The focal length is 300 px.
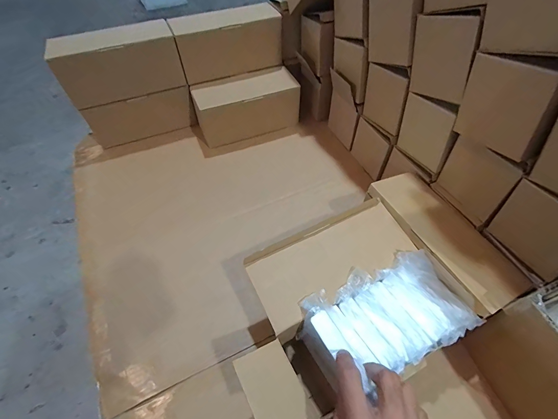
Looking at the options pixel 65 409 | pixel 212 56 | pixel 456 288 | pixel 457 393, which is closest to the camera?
pixel 456 288

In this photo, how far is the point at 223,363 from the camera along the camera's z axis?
0.40 metres

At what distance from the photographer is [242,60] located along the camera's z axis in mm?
640

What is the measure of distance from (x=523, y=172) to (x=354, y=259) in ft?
0.70

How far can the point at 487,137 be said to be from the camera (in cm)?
35.1

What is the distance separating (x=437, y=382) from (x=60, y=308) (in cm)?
142.5

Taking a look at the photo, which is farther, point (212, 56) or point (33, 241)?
point (33, 241)

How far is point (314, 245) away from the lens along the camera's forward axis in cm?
38.4

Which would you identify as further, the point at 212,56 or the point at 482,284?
the point at 212,56

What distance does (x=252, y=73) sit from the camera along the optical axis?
2.150 ft

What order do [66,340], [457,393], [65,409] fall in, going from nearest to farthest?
[457,393] < [65,409] < [66,340]

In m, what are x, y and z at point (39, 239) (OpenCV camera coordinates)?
(-1.184, 0.150, 1.456)

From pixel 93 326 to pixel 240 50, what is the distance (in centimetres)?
57.3

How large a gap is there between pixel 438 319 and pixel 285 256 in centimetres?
18.9

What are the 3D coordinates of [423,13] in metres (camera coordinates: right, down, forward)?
(0.186, -0.252, 0.380)

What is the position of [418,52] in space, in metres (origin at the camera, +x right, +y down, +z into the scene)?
(0.193, -0.217, 0.408)

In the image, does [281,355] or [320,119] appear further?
[320,119]

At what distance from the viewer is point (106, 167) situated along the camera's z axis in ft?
2.03

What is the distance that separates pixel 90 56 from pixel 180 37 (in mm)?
162

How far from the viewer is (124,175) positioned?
0.63 m

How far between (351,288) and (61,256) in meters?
1.56

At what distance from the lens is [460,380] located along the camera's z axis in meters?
0.38

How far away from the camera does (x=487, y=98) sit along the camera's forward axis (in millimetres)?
324
